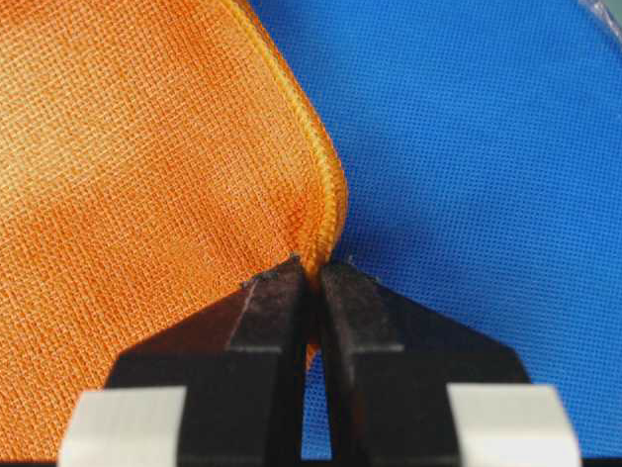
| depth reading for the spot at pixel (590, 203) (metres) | 0.184 |
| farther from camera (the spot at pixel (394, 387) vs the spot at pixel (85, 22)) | spot at pixel (85, 22) |
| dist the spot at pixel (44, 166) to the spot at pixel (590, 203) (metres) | 0.151 |
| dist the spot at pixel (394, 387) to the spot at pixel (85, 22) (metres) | 0.140 |
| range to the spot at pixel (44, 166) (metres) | 0.169 |
